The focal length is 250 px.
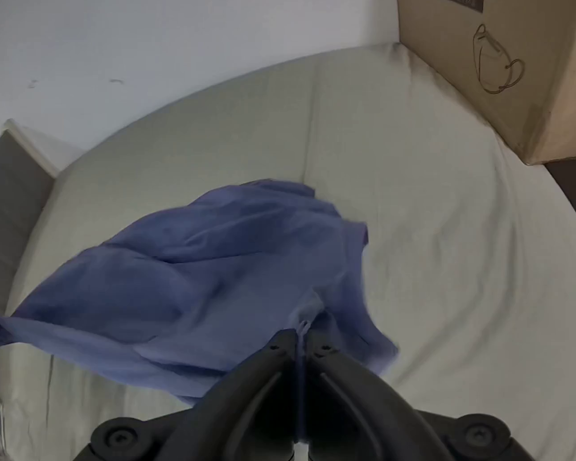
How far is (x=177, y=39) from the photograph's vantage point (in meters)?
0.560

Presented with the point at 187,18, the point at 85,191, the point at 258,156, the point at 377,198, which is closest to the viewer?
the point at 377,198

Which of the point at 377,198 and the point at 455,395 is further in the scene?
the point at 377,198

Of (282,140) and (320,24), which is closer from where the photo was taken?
(282,140)

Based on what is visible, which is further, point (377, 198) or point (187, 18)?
point (187, 18)

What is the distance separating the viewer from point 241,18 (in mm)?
538

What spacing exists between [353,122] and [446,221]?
0.793 ft

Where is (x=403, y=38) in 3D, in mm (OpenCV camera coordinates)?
(342, -579, 566)

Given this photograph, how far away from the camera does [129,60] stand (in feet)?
1.896

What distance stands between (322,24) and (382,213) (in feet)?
2.058

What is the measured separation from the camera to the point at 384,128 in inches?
15.40

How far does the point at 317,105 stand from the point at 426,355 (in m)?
0.467

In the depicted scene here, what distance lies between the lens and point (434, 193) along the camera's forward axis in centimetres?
30.3

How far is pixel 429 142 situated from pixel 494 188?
0.129 metres

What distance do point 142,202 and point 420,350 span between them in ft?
1.709

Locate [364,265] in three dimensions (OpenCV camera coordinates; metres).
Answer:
(0.088, 0.040, 0.279)

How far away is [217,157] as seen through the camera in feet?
1.511

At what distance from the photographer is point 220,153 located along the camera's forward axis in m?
0.463

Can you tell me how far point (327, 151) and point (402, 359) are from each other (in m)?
0.315

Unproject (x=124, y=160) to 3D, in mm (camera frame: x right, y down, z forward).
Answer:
(-454, -190, 595)

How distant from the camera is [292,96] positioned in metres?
0.516

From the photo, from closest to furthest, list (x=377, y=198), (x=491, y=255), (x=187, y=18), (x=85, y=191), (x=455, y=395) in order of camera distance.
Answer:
(x=455, y=395)
(x=491, y=255)
(x=377, y=198)
(x=187, y=18)
(x=85, y=191)

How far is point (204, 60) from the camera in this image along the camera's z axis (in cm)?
63.1
